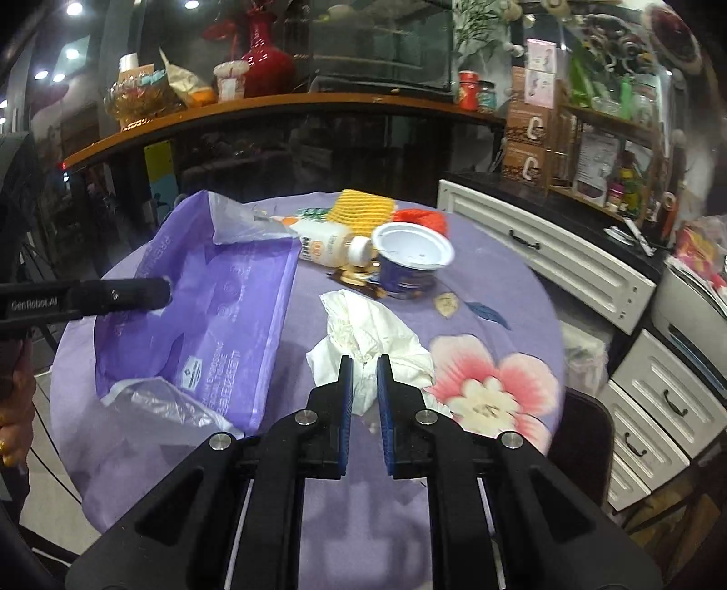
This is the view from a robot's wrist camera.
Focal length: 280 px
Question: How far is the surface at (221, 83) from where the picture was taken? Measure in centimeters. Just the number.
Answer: 50.3

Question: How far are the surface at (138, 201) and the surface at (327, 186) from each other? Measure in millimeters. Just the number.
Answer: 1125

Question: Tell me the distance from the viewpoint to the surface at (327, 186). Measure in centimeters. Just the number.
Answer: 164.8

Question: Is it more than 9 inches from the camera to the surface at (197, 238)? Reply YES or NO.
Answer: NO

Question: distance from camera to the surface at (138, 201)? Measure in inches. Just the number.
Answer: 31.7

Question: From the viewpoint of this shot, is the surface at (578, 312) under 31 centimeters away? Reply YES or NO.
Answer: NO

